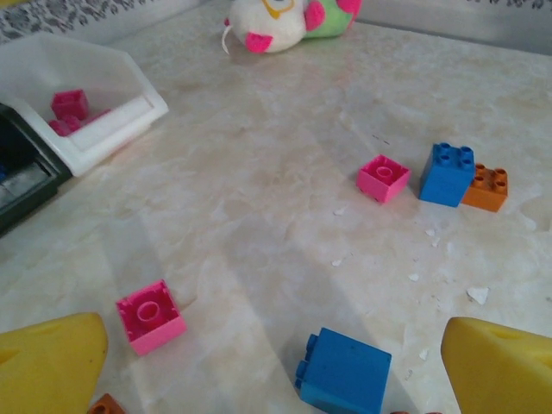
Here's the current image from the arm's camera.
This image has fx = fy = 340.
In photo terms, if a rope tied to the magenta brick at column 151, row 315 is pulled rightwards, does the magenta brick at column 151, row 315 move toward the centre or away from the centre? toward the centre
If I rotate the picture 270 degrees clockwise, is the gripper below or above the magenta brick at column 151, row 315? above
